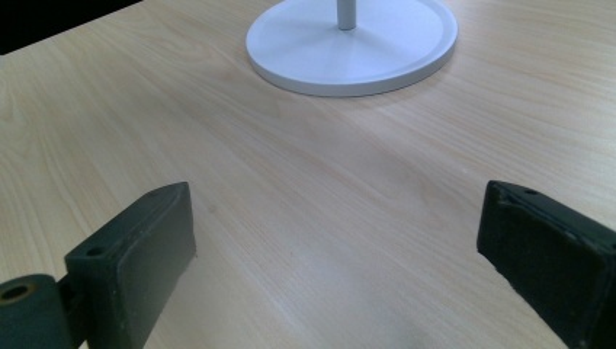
Find the distance between the point at [407, 272] and the point at [419, 172]. (in metres)
0.069
By what amount is the point at [254, 16] deeper than the point at [419, 172]? (in metres)
0.182
Which is closer to the camera if you compare the point at [407, 272] and the point at [233, 105]?
point at [407, 272]
What's the camera depth reading for the point at [480, 47]? (in metres)
0.288
Is the point at [215, 83] or is the point at [143, 229] the farther one from the camera?
point at [215, 83]
What is the direct line distance between the point at [233, 105] and the point at [143, 229]? (in metres)
0.219
how far away is the point at [480, 47] from the point at [254, 16]
(in metres)
0.254
